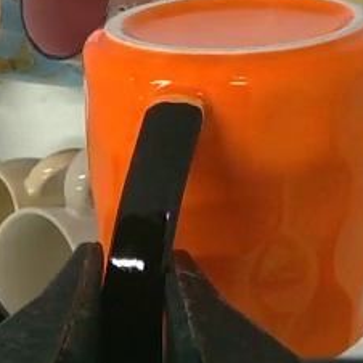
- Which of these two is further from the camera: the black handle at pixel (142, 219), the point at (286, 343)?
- The point at (286, 343) is further.
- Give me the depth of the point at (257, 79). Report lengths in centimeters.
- I'd say 14.0 cm.
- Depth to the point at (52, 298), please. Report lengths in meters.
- Estimated at 0.105 m.
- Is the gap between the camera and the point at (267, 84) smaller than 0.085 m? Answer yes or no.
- no
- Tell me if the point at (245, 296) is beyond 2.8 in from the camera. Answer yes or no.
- yes
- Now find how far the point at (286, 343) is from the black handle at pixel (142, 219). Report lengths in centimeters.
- Straight line: 6.3 cm.
